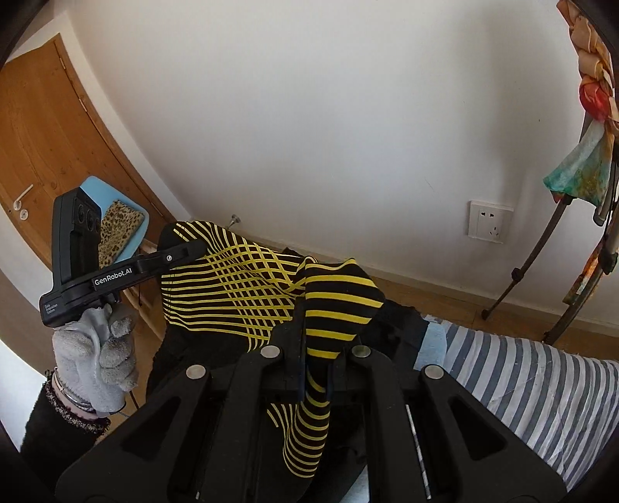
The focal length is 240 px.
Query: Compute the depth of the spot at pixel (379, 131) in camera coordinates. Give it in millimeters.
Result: 340 millimeters
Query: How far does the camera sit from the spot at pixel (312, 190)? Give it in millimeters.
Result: 570 millimeters
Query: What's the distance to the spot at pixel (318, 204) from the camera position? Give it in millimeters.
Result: 600 millimeters
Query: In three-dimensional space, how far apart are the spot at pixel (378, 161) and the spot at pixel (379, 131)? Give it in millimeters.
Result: 60 millimeters
